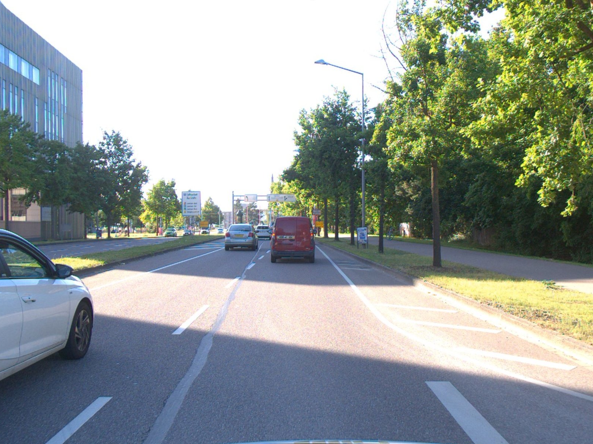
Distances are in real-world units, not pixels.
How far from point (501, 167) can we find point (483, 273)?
11264 millimetres

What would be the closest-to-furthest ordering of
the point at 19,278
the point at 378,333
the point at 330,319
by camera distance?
the point at 19,278 < the point at 378,333 < the point at 330,319

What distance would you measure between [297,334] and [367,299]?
406 centimetres

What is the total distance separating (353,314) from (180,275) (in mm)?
8728

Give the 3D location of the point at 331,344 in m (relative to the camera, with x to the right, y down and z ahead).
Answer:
(0.45, 1.51, 7.73)

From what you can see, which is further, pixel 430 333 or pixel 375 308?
pixel 375 308

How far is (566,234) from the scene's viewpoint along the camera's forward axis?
22.8 m

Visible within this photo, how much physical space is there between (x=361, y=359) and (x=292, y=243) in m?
16.0

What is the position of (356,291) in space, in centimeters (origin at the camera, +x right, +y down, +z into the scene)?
(139, 153, 1384)

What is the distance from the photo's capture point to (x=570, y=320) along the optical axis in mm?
8581

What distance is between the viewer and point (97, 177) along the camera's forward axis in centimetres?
6691

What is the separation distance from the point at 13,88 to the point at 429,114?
193 ft

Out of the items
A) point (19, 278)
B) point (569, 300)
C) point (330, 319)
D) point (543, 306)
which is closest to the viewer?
point (19, 278)

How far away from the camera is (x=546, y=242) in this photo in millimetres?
29552

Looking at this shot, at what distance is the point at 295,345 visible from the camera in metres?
7.65

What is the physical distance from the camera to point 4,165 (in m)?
48.5

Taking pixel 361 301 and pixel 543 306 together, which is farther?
pixel 361 301

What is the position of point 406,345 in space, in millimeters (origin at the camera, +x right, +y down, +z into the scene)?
(1412, 1508, 7653)

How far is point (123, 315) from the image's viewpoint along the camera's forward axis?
10064mm

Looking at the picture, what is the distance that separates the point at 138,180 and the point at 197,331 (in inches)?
2805

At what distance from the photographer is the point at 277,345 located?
25.2ft

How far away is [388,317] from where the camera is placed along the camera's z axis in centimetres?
999

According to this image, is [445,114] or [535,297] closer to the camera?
[535,297]
